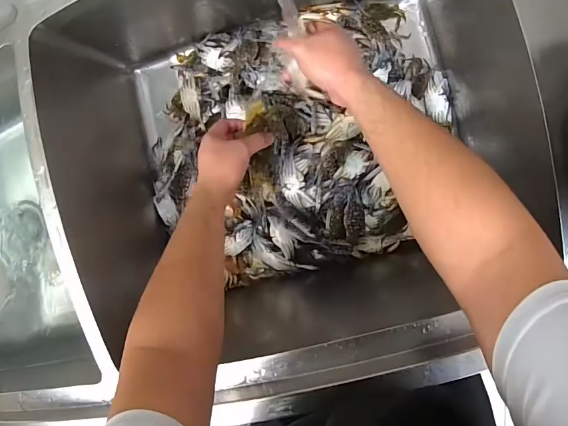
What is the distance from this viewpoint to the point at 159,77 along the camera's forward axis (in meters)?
0.792

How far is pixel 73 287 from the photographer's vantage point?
0.492 m

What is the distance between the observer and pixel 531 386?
190 mm

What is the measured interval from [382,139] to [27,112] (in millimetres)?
448

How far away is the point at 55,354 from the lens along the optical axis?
0.675 m

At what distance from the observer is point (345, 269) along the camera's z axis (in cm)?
75.2

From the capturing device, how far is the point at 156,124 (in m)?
0.801

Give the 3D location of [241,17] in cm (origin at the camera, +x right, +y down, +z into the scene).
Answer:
(-8.9, -38.0, 73.0)

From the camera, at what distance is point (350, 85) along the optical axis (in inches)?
15.30

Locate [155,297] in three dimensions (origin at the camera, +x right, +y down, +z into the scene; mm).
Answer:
(-129, 81, 387)

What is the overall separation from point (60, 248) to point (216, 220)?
8.63 inches

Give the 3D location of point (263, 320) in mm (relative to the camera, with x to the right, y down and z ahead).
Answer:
(-42, 207, 775)

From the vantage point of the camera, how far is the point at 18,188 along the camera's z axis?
782 millimetres

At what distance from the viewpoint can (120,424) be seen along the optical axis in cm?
25.1
